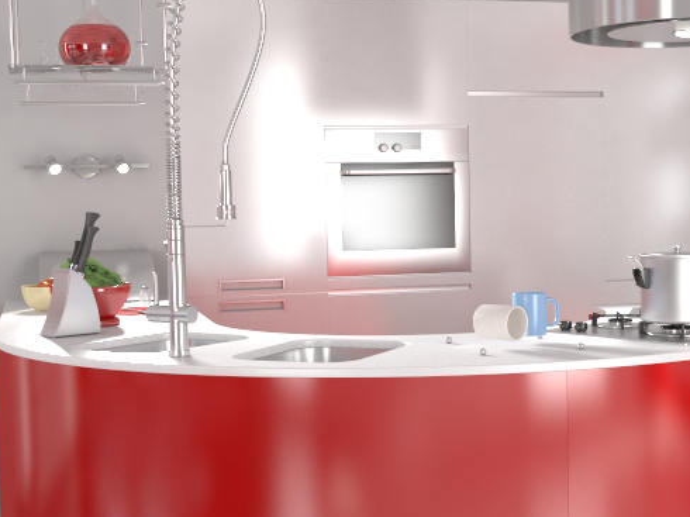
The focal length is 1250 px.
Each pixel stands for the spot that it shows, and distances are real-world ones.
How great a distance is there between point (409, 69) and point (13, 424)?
2411 mm

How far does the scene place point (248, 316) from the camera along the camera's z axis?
16.0 ft

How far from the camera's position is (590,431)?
2.64 m

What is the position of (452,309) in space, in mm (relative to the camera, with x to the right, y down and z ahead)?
(441, 207, 5082)

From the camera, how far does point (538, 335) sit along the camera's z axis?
2928 millimetres

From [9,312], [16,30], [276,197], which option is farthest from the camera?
[276,197]

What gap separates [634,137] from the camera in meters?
5.23

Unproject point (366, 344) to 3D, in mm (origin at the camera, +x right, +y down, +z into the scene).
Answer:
(55, 214, 3111)

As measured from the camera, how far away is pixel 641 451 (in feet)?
8.81

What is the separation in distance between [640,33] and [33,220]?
2436mm

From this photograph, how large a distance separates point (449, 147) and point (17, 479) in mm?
2462

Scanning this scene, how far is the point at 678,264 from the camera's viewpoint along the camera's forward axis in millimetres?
2924

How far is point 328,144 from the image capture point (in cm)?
494

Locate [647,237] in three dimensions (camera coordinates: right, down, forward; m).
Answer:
(1.29, -0.09, 5.27)

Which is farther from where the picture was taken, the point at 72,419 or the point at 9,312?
the point at 9,312

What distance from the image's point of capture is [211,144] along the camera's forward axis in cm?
483

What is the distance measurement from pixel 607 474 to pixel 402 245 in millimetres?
2443

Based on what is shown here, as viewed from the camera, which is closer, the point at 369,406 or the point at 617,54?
the point at 369,406

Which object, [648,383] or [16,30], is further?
[16,30]

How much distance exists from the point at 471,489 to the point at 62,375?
39.6 inches

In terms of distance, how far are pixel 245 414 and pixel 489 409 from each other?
518 mm

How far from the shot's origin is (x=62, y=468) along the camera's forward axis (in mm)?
2973

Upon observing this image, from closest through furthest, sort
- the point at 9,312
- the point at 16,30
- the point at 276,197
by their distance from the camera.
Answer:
the point at 9,312, the point at 16,30, the point at 276,197
